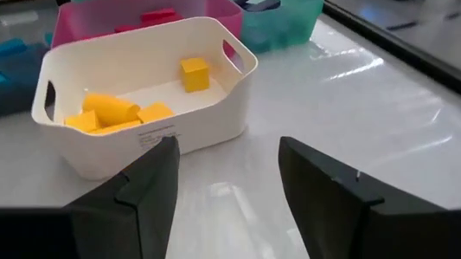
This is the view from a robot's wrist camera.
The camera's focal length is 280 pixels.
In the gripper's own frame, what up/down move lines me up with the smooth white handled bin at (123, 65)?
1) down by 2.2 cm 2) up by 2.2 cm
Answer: 1
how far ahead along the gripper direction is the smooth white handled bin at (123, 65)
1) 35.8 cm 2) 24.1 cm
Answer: 2
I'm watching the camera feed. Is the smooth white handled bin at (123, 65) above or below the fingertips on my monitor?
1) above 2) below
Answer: 1
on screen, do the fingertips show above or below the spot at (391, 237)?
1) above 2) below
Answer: 1
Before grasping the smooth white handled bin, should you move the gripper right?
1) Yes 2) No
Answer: 2
